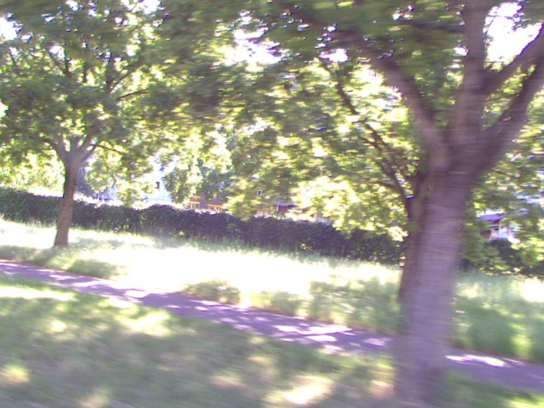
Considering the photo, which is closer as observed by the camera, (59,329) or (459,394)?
(459,394)

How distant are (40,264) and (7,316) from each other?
29.4 ft

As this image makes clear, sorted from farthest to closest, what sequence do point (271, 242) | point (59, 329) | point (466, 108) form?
point (271, 242) > point (59, 329) > point (466, 108)

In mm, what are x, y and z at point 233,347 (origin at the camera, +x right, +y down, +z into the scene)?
(-459, 1613, 7517)

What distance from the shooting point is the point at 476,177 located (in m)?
5.95

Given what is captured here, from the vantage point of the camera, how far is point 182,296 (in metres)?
12.8

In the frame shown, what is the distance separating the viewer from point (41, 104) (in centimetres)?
1650

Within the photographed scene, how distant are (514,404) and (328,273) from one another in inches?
710

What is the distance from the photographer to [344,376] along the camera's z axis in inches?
259

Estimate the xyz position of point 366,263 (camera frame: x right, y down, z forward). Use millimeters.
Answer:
(4526, 2792, 31568)

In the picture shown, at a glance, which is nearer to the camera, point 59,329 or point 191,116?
point 59,329

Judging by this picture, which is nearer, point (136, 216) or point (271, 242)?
point (271, 242)

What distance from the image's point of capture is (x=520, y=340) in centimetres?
1014

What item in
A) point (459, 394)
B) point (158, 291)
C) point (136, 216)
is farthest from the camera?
point (136, 216)

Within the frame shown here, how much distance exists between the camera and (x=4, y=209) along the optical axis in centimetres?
4177

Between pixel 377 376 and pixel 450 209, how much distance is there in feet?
5.48

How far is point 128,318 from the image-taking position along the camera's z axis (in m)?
8.78

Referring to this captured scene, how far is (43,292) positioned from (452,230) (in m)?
6.90

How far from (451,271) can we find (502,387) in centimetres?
178

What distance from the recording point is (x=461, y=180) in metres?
5.87

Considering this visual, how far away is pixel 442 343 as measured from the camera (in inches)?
230

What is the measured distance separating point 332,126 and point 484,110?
709 centimetres

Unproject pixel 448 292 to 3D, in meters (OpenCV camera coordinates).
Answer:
(1.56, 0.77, 5.85)
